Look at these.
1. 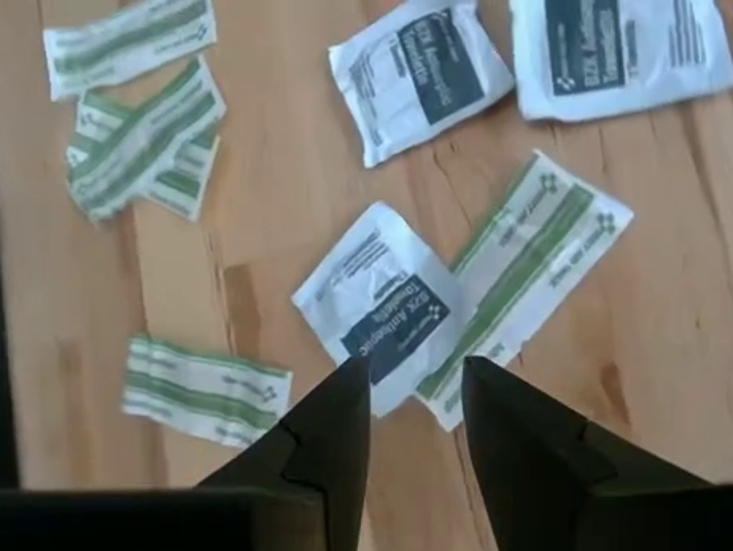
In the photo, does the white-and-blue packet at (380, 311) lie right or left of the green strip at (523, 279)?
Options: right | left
left
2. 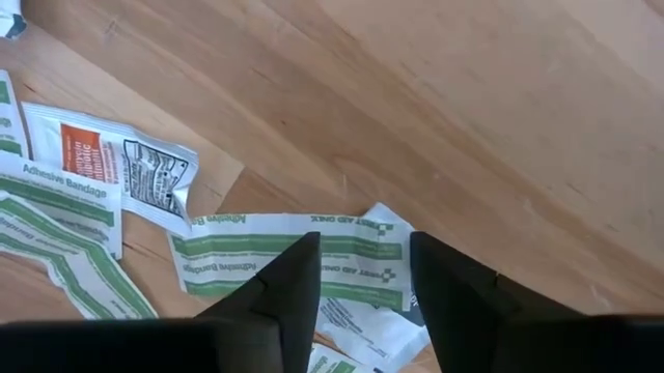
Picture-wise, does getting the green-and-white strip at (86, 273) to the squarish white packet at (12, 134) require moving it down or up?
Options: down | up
up
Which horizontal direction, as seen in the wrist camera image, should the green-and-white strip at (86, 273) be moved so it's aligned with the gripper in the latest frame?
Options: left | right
right
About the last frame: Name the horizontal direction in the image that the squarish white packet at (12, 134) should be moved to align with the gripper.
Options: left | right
right
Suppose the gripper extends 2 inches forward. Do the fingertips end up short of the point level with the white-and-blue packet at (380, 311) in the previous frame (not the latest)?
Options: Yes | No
Yes
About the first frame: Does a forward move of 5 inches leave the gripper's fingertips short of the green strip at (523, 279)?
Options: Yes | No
No
